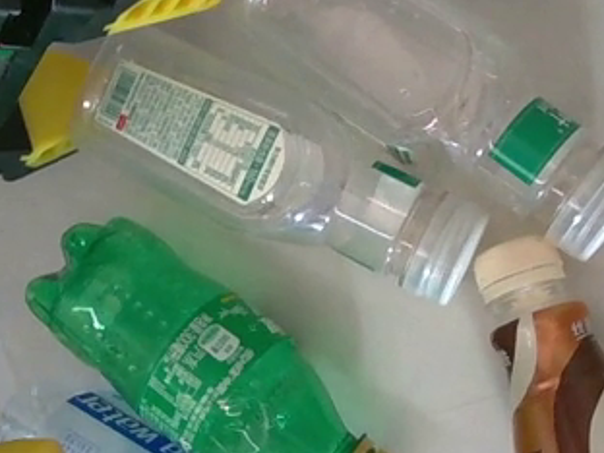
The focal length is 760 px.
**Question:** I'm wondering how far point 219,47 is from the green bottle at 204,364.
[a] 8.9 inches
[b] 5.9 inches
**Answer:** b

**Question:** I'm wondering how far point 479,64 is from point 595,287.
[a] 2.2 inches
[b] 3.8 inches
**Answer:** b

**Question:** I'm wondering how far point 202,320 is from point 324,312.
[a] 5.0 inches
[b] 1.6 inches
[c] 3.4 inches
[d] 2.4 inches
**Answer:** d

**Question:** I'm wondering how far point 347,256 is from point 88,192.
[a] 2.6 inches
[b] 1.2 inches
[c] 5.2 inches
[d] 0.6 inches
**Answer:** c

